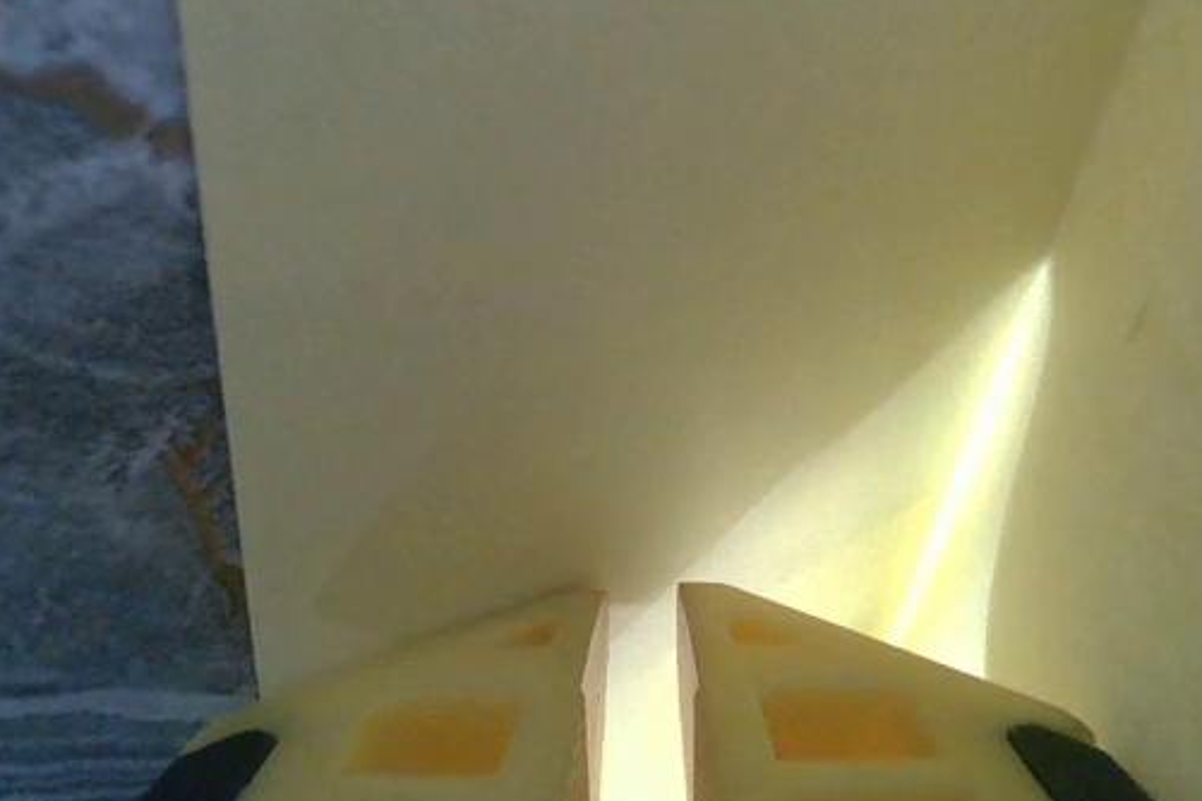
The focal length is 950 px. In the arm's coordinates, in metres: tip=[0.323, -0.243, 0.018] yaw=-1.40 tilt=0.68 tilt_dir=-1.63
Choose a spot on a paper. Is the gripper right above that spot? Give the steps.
Paper: at (634, 137)
Going straight down, the gripper lands at: (631, 633)
Gap right in the picture ~ 0.000 m
Gap up in the picture ~ 0.054 m
Picture right, in the arm's axes = (cos(yaw), sin(yaw)) = (cos(-1.40), sin(-1.40)) = (0.170, -0.985)
Picture up, in the arm's axes = (-sin(yaw), cos(yaw)) = (0.985, 0.170)
Move = gap right * picture right + gap up * picture up = 0.000 * (0.170, -0.985) + 0.054 * (0.985, 0.170) = (0.053, 0.009) m
New position = tip + move = (0.323, -0.243) + (0.053, 0.009) = (0.376, -0.234) m
Length of the move = sqrt(0.053**2 + 0.009**2) = 0.054 m
Lined up (within 0.02 m)? 0.054 >= 0.02, so no
